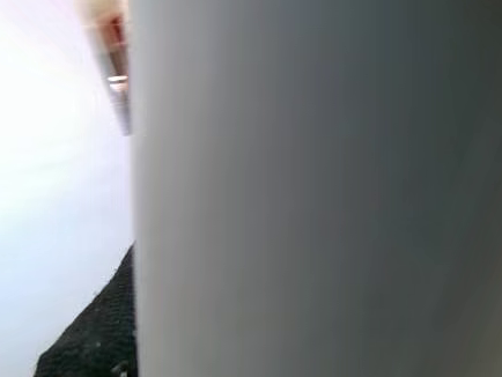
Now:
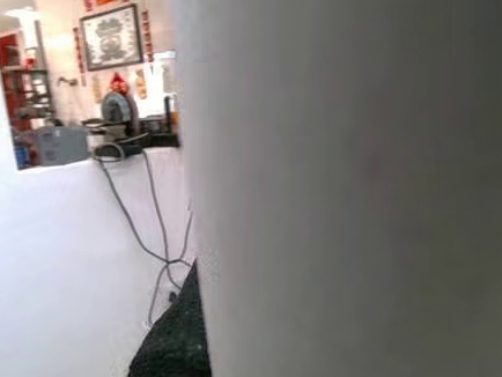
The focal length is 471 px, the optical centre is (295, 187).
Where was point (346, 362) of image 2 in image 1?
out of view
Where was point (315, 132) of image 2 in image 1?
out of view
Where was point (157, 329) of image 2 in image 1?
on the gripper
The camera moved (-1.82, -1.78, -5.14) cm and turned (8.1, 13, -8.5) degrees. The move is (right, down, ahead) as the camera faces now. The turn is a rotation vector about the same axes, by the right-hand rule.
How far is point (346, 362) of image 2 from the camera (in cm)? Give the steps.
Match in image 1: out of view, so can't triangulate
Depth ≈ 5.6 cm
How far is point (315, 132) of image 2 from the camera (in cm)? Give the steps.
Match in image 1: out of view, so can't triangulate
Depth ≈ 4.8 cm
